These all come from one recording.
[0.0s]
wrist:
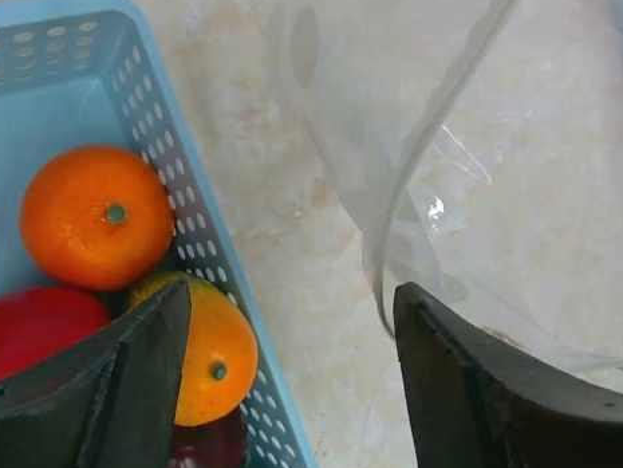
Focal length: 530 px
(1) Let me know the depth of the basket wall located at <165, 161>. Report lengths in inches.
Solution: roughly 10.8 in
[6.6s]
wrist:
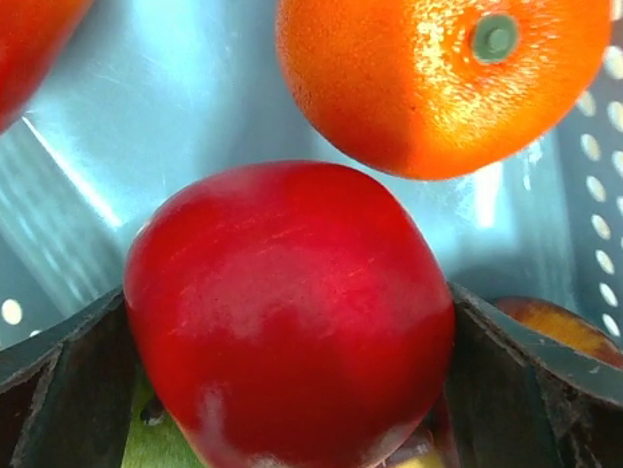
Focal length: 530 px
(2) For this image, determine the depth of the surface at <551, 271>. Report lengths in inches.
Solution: roughly 8.1 in
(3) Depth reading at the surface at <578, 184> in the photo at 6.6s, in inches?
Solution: roughly 6.9 in
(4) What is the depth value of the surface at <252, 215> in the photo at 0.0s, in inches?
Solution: roughly 14.1 in
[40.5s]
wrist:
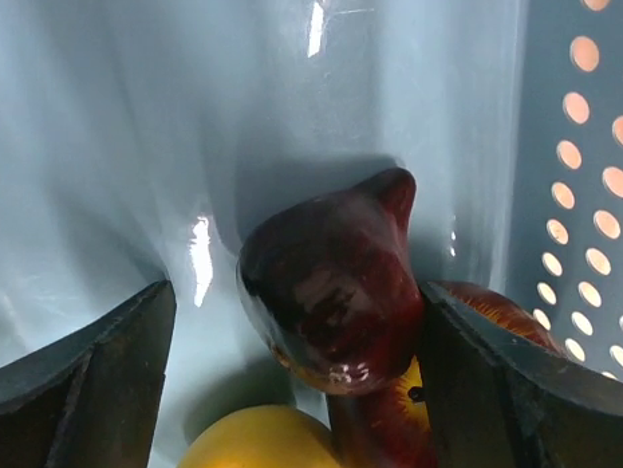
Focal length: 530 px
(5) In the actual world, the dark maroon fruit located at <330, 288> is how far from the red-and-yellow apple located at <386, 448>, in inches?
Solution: roughly 2.3 in
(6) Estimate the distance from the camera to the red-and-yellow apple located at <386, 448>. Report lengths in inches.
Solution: roughly 5.7 in
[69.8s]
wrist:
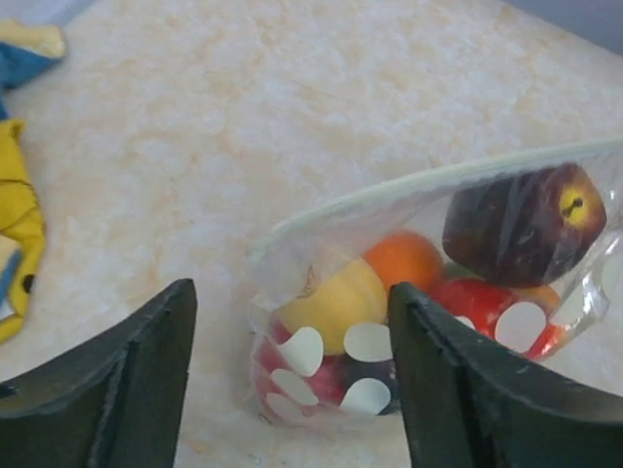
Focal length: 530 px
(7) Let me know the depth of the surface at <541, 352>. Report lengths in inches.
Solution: roughly 11.5 in
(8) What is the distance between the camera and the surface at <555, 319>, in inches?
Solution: roughly 11.5 in
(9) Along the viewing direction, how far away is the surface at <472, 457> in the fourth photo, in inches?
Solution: roughly 3.2 in
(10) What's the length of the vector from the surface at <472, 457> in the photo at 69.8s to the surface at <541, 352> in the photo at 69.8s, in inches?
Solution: roughly 9.3 in
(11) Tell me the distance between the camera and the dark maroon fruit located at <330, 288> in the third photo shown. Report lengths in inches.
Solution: roughly 4.6 in
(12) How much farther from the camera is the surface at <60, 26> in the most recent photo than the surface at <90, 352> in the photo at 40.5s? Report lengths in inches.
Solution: 17.2 in
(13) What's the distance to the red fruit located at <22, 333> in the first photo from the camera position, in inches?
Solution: roughly 8.8 in
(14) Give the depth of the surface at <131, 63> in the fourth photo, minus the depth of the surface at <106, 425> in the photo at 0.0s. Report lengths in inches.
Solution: 17.1 in
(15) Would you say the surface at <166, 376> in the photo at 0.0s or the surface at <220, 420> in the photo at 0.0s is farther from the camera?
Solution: the surface at <220, 420> in the photo at 0.0s
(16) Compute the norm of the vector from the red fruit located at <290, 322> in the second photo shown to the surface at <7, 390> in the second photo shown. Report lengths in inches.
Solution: roughly 1.9 in
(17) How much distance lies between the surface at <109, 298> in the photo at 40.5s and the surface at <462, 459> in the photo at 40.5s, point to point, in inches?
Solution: roughly 3.8 in
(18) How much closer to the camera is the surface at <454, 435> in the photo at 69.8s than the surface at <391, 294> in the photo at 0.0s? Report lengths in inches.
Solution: 12.7 in
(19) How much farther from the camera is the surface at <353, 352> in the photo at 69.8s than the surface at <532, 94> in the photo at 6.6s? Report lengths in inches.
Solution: 6.2 in
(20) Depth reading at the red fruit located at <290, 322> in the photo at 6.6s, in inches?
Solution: roughly 3.9 in
